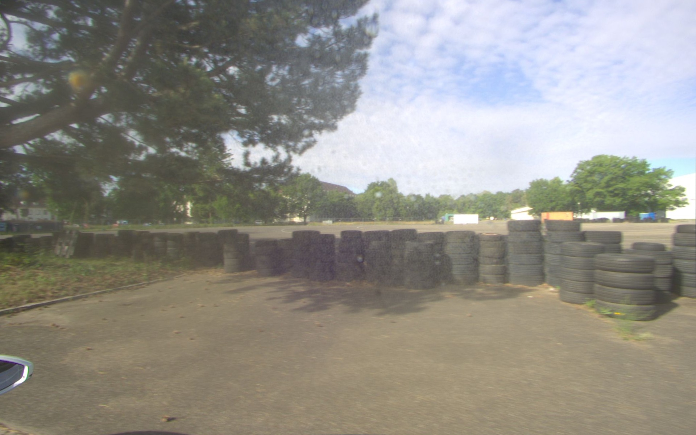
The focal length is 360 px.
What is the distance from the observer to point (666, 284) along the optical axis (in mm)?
5611

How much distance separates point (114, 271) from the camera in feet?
27.2

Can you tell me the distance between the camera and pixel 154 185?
8298 millimetres

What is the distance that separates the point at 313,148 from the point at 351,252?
181 inches

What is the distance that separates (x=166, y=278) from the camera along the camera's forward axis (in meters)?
8.92

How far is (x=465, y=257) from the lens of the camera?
24.6 feet

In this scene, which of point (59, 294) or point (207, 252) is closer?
point (59, 294)

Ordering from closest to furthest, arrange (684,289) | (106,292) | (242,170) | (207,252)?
(684,289) → (106,292) → (207,252) → (242,170)

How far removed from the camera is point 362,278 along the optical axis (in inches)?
334

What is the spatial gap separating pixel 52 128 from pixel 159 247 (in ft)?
18.5

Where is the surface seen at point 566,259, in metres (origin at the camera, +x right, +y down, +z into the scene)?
(3.52, 0.55, 5.74)

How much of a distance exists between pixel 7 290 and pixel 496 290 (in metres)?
9.17

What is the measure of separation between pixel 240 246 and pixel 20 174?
10.3 meters

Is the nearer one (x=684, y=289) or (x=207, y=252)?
(x=684, y=289)

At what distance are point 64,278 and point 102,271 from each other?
0.96m

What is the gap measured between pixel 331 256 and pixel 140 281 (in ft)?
14.8

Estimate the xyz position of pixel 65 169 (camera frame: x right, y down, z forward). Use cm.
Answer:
(-810, -151, 1018)

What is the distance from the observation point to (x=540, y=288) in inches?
280

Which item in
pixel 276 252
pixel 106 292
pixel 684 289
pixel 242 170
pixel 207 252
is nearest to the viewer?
pixel 684 289

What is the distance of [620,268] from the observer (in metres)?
4.78

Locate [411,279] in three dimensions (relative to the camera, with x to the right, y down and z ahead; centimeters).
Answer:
(128, 109, 727)

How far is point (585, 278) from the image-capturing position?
5550 millimetres

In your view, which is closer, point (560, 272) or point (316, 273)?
point (560, 272)
